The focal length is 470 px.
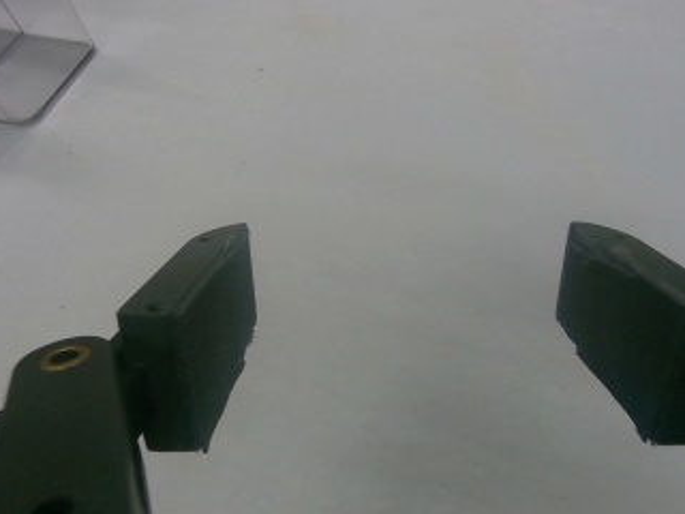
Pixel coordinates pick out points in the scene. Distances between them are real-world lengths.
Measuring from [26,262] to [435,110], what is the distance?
0.17 meters

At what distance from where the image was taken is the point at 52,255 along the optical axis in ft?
0.58

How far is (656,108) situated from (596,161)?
1.80 inches

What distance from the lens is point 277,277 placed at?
0.17 metres

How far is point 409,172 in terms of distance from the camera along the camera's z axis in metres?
0.19

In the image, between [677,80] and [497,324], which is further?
[677,80]

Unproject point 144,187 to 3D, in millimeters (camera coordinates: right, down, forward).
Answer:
(-79, -28, 191)

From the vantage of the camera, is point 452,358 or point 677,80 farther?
point 677,80

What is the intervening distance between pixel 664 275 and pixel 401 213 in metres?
0.11

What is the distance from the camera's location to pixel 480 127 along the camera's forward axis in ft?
0.64

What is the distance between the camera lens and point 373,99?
8.22 inches

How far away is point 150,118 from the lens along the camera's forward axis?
21.1 centimetres

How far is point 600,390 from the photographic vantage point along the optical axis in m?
0.14

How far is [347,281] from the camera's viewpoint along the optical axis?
0.535 ft

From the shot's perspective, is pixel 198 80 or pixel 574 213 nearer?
pixel 574 213

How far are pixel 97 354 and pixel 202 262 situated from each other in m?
0.02

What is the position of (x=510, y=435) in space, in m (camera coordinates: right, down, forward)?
(0.049, 0.053, 0.133)

